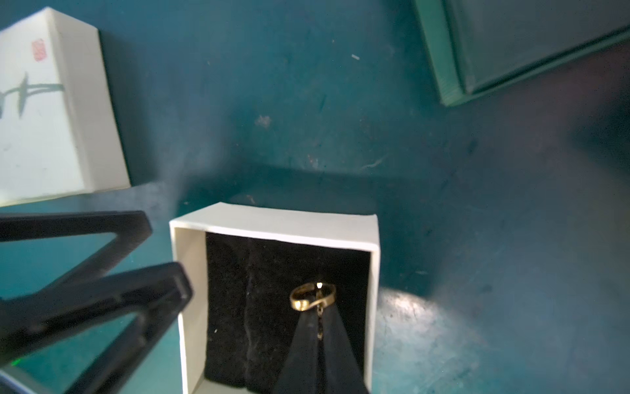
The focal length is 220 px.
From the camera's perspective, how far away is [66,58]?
4.43 inches

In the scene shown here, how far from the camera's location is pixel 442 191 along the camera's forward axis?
0.10 meters

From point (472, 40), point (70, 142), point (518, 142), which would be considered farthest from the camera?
point (70, 142)

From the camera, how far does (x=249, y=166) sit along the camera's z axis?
116mm

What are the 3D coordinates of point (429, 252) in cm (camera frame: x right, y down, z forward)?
(5.3, 2.7, 10.1)

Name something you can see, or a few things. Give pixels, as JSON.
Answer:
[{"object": "white lid", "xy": [40, 102]}]

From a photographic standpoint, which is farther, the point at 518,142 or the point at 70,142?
the point at 70,142

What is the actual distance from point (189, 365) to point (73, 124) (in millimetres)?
128

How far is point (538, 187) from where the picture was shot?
0.290 ft

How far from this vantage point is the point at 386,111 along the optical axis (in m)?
0.10

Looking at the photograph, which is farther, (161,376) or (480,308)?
(161,376)

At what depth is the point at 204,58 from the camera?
11.5 centimetres

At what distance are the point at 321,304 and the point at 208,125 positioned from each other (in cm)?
10.1

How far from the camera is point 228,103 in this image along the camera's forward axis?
115 millimetres

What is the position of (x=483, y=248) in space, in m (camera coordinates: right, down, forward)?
(0.074, 0.023, 0.096)

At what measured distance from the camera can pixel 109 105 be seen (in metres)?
0.13

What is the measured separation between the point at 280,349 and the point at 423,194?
9.6 centimetres

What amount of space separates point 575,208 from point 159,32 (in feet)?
0.68
